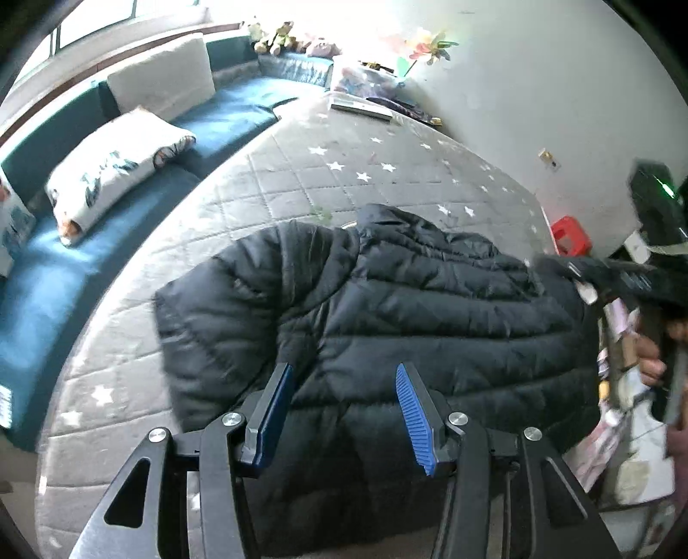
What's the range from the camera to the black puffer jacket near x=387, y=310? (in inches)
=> 7.7 inches
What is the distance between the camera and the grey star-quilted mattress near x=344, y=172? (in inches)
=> 16.9 inches
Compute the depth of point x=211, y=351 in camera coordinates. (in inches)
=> 5.9 inches
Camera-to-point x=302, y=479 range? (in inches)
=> 4.9 inches
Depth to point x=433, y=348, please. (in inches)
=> 7.5 inches
